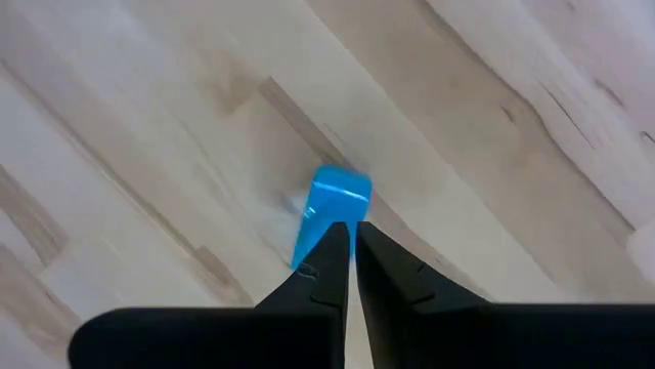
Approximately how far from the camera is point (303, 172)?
21.0 centimetres

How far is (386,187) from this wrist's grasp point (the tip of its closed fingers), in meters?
0.104

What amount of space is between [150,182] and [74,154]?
0.182 ft

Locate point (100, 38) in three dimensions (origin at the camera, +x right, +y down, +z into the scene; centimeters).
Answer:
(-14.1, -8.9, 20.7)

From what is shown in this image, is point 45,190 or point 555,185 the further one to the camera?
point 45,190

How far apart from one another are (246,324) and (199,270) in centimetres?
21.1

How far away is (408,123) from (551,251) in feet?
0.395

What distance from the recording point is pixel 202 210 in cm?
21.9

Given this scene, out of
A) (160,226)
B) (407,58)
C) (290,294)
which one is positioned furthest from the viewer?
(160,226)

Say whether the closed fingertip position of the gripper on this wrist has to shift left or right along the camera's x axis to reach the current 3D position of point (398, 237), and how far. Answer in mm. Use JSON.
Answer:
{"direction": "right", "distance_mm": 36}

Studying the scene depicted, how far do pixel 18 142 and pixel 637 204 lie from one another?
39.5 centimetres

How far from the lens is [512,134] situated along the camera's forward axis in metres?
0.198

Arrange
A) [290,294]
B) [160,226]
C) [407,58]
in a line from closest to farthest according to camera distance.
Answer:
[290,294], [407,58], [160,226]

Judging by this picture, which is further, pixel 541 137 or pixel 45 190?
pixel 45 190

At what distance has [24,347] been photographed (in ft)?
0.806

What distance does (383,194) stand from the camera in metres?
0.209

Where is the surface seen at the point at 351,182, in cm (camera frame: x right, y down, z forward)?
(1.4, 0.1, 18.5)

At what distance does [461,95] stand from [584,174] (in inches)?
3.50

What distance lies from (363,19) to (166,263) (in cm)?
20.2

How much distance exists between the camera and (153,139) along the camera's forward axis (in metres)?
0.214

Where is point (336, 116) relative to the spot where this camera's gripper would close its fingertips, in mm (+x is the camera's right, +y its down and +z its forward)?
(-4, -58, 94)

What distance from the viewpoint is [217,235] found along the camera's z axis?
8.70 inches

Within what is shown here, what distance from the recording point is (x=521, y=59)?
191mm

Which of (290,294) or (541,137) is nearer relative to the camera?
(290,294)

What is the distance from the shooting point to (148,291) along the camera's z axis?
231 mm

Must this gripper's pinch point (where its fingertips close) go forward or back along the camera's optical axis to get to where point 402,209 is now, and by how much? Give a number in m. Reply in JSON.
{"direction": "forward", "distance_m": 0.100}

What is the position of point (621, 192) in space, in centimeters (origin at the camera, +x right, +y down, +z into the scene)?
(17.8, 0.6, 19.8)
